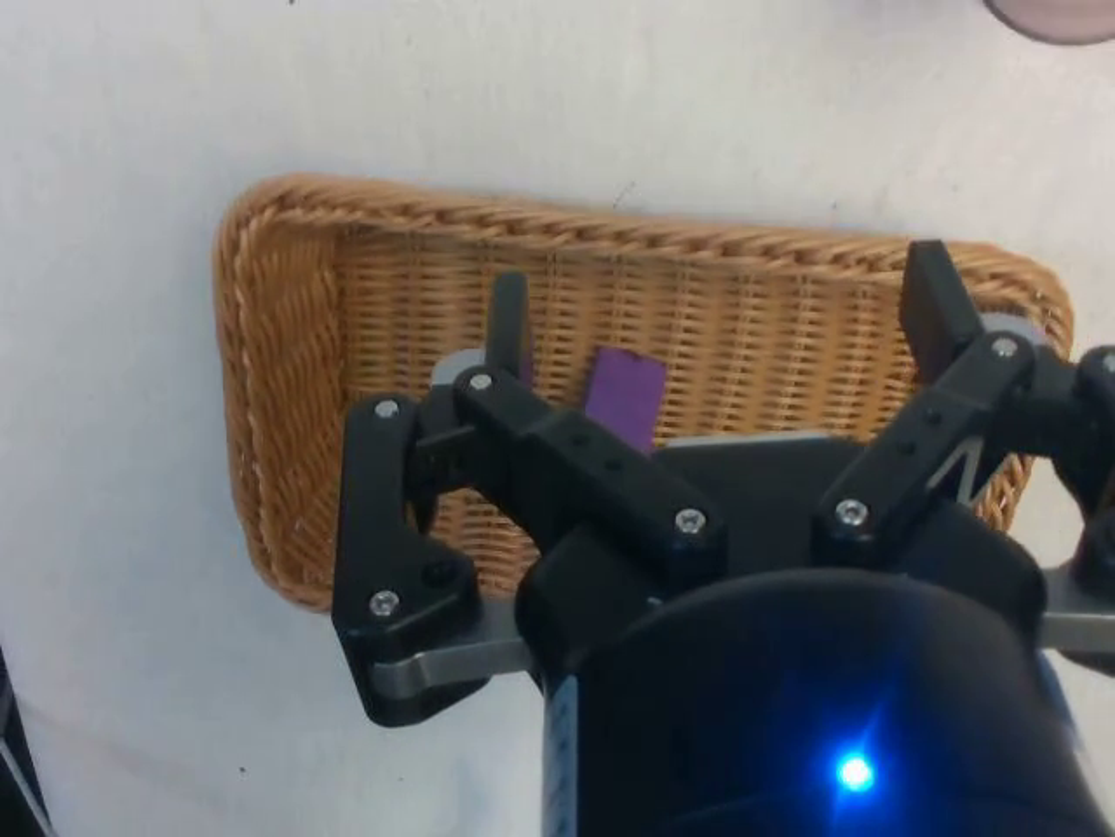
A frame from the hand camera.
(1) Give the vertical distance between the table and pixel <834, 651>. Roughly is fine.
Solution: Its height is 32 cm.
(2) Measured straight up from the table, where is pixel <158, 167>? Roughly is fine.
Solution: Its height is 0 cm.
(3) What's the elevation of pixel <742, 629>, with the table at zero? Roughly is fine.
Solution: It's 31 cm up.
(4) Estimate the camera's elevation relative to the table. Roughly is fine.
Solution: The camera is at 40 cm.
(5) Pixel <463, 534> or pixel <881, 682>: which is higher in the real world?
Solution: It's pixel <881, 682>.
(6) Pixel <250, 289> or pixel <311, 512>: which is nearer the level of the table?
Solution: Pixel <311, 512> is lower.
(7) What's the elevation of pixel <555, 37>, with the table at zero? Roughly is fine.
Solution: It's 0 cm up.
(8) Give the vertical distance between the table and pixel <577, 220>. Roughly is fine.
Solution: Its height is 7 cm.
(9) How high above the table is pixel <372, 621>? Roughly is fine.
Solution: Its height is 29 cm.
